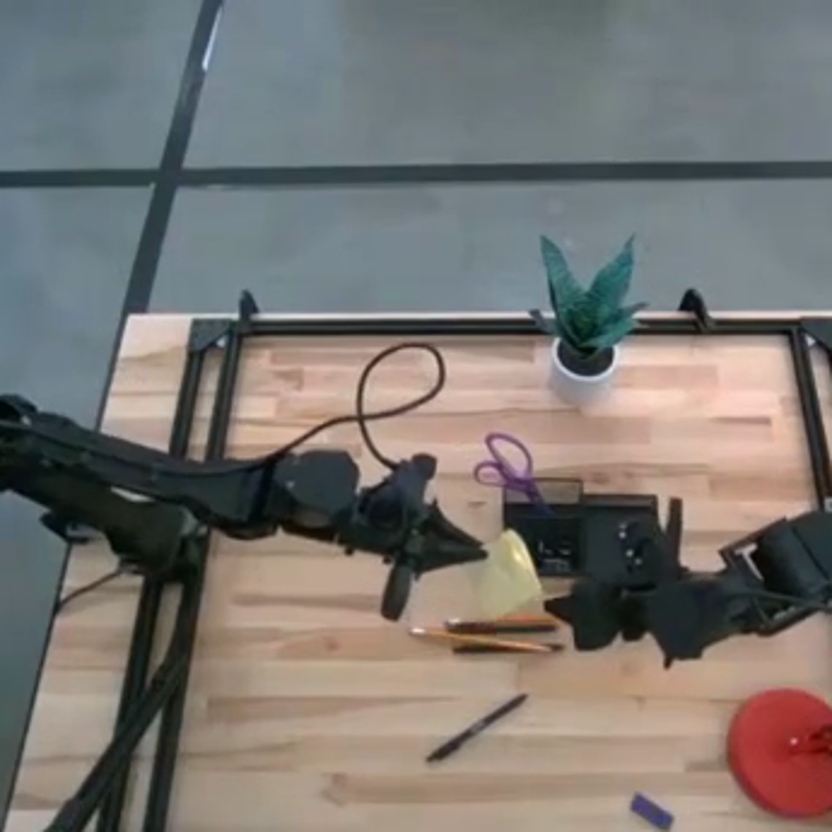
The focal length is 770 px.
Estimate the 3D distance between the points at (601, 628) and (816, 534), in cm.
19.8
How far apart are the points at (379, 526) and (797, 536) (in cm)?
38.7
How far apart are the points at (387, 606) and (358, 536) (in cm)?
8.1
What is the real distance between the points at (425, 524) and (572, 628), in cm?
21.0
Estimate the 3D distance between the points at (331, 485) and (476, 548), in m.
0.18
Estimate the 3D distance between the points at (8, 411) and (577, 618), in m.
0.56
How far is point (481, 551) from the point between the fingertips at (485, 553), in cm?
1.0
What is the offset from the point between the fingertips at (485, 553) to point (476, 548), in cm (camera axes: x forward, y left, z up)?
-0.9, 1.0, 0.6
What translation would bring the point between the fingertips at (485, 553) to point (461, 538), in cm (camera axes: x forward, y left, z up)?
-1.0, 2.5, 1.7
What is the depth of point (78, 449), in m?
0.69
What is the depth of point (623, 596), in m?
0.72
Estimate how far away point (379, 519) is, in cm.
75.7
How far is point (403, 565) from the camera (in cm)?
74.7
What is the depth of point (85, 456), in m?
0.69
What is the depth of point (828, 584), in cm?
62.8
